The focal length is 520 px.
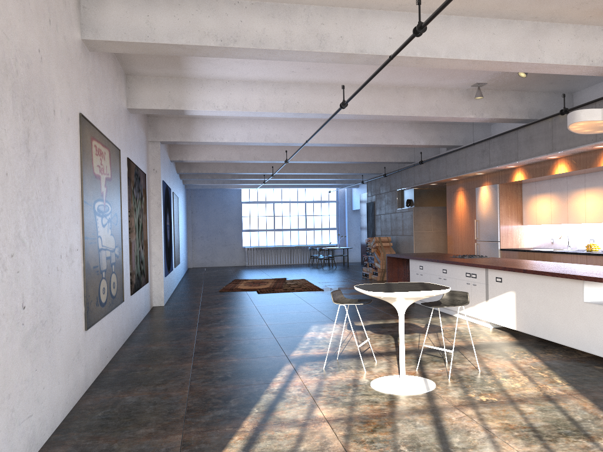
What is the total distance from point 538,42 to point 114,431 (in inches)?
241

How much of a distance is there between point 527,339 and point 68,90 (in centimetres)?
608

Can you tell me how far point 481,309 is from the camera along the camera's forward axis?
791 cm

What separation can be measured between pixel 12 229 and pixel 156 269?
7930 millimetres

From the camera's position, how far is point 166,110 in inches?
324

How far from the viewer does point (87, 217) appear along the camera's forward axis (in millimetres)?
5245

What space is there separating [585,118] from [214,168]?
12.8 metres

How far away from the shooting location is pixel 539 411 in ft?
13.8

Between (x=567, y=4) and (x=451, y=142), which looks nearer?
(x=567, y=4)

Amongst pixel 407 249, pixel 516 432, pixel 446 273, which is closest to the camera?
pixel 516 432

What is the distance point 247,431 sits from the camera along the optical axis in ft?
12.9

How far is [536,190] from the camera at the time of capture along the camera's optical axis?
10.9 m

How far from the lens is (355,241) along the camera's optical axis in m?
25.0

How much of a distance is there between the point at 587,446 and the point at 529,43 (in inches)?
185

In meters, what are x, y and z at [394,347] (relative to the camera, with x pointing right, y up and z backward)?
(0.91, -1.40, -6.63)

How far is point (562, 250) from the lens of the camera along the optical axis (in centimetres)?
1012

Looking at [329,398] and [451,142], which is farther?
[451,142]

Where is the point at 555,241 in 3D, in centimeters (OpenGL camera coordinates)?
(473, -7, -1064)

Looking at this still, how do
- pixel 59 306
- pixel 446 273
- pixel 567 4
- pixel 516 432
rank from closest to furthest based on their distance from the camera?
1. pixel 516 432
2. pixel 59 306
3. pixel 567 4
4. pixel 446 273

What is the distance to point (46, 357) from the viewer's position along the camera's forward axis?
387 centimetres

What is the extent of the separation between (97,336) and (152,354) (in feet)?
3.46

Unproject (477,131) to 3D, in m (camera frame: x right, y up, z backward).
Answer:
(3.67, 2.53, -12.45)

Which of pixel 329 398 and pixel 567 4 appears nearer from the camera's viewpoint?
pixel 329 398
